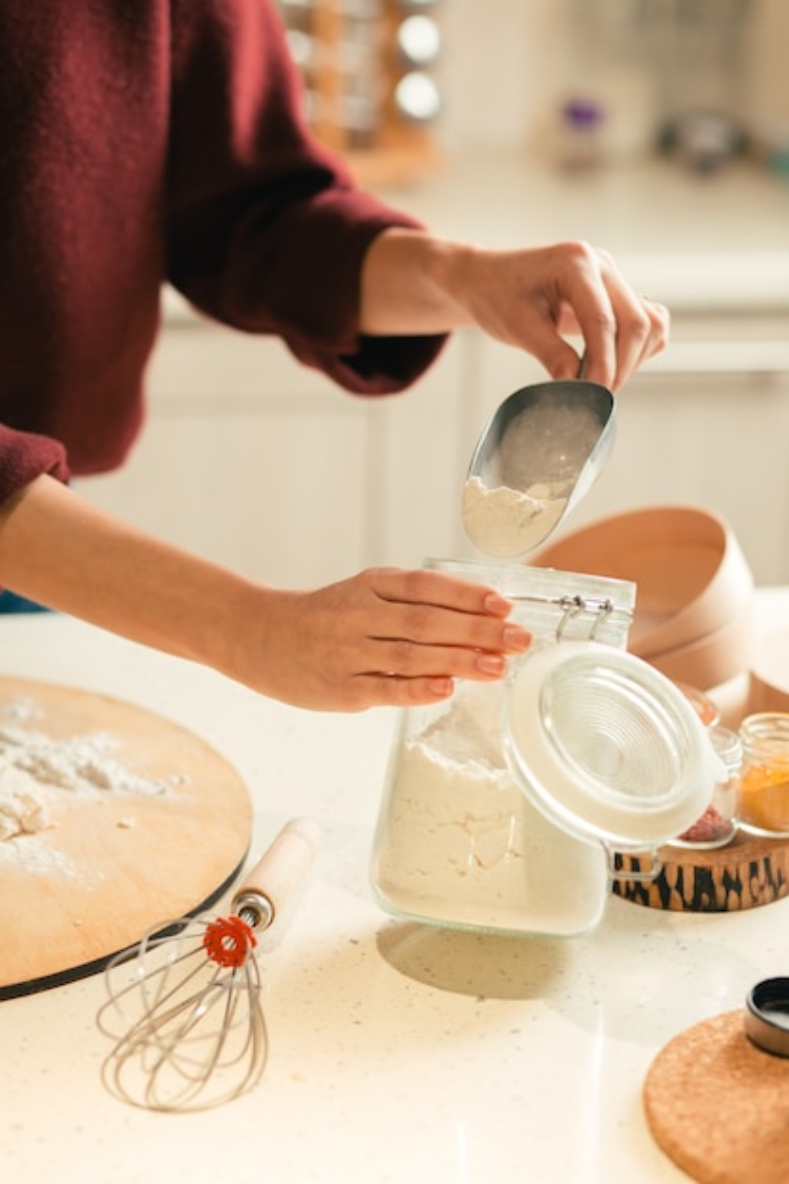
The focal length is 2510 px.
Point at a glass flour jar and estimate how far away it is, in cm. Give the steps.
Pixel: (538, 768)
Opposite edges: (439, 923), (632, 587)
Span in the image = sqrt((632 - 439)^2 + (923 - 587)^2) = 387 px
Actual span ≈ 21.2 cm
Depth = focal length * actual span / span in the image = 2510 * 21.2 / 387 = 137.5 cm
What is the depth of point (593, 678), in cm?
132.6
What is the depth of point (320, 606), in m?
1.38
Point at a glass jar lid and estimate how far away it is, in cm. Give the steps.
Pixel: (606, 746)
Opposite edges: (517, 668), (695, 819)
Span in the image = sqrt((695 - 517)^2 + (819 - 668)^2) = 233 px
Actual span ≈ 12.3 cm
Depth = focal length * actual span / span in the image = 2510 * 12.3 / 233 = 132.5 cm
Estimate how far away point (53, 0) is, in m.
1.75
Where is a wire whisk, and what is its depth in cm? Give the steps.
Pixel: (199, 993)
Opposite edges: (135, 1103), (301, 819)
Span in the image = sqrt((301 - 135)^2 + (1103 - 819)^2) = 329 px
Actual span ≈ 18.0 cm
Depth = focal length * actual span / span in the image = 2510 * 18.0 / 329 = 137.3 cm
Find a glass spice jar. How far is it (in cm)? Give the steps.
Pixel: (721, 799)
Opposite edges: (704, 850), (735, 732)
Span in the image = sqrt((735 - 704)^2 + (850 - 732)^2) = 122 px
Actual span ≈ 7.2 cm
Depth = focal length * actual span / span in the image = 2510 * 7.2 / 122 = 148.1 cm
